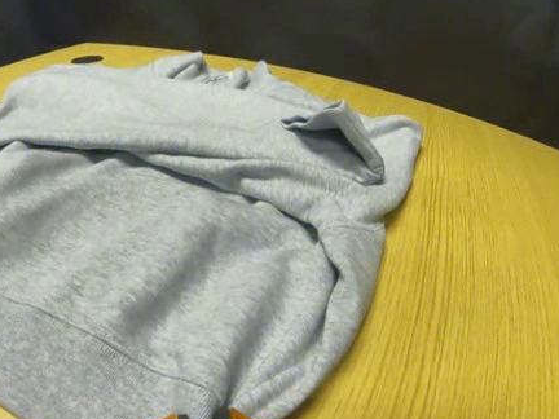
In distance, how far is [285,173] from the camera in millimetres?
310

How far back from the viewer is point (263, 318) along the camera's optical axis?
0.20 metres

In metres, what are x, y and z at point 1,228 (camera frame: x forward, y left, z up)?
(0.218, 0.172, -0.011)

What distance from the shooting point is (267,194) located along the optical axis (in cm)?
29.3

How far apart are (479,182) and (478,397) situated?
0.28 metres

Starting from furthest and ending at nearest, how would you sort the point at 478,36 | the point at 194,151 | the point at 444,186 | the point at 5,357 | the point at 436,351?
the point at 478,36 → the point at 444,186 → the point at 194,151 → the point at 436,351 → the point at 5,357

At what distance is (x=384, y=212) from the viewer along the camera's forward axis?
305 millimetres

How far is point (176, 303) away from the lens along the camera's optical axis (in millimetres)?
203

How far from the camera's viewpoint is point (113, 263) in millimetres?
215

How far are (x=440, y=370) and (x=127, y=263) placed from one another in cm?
18.3

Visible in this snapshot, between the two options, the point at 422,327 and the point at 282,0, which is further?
the point at 282,0

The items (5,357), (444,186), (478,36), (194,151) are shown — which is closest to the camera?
(5,357)

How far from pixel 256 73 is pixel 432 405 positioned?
1.752ft

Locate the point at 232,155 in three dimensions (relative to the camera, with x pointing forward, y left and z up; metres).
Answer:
(0.324, 0.036, 0.048)

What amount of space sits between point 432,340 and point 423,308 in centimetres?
2.6

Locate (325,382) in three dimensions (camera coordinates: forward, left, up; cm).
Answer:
(18.0, -2.5, -9.1)

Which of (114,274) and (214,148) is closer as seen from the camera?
(114,274)

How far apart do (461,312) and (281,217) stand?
5.43 inches

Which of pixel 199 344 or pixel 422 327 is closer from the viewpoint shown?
pixel 199 344

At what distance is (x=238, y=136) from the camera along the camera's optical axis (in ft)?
1.18

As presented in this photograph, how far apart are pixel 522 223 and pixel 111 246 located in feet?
1.14

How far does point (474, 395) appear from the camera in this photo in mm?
179

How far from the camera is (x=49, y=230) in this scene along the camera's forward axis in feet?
0.76
